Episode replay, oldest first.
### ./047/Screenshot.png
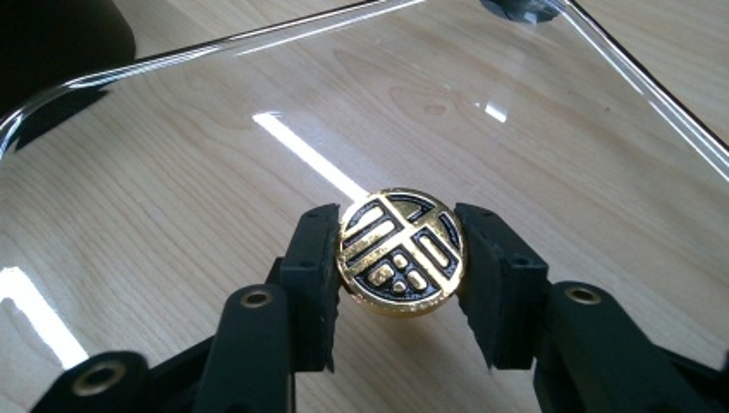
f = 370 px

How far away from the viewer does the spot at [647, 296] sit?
It's 132mm away.
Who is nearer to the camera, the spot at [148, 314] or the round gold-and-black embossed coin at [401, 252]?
It's the round gold-and-black embossed coin at [401, 252].
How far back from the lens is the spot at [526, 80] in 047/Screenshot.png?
Roughly 179mm.
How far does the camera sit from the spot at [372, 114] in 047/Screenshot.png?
Its depth is about 173mm.
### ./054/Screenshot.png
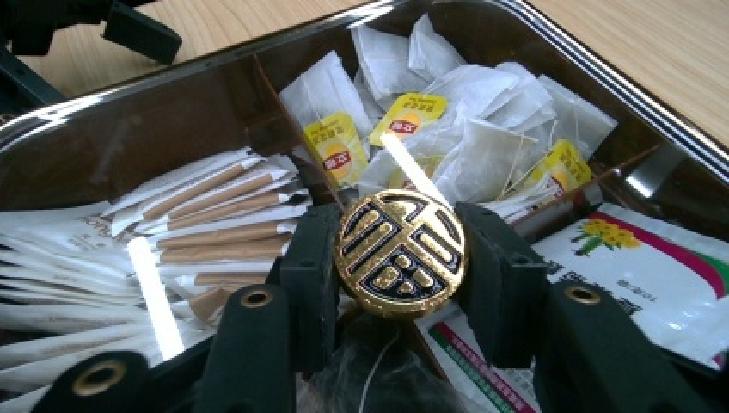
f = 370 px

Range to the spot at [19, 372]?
105mm.
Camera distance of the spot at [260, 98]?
Looks like 186mm.
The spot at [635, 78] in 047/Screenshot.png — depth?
The depth is 178mm.
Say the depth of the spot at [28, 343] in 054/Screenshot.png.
109mm.
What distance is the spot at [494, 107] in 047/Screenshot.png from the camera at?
It's roughly 172mm from the lens.
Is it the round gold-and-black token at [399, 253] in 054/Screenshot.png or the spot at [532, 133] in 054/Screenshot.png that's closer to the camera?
Should be the round gold-and-black token at [399, 253] in 054/Screenshot.png.
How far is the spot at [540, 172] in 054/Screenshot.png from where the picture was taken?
Roughly 160mm from the viewpoint.
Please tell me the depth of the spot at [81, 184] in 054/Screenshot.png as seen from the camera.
166mm from the camera.
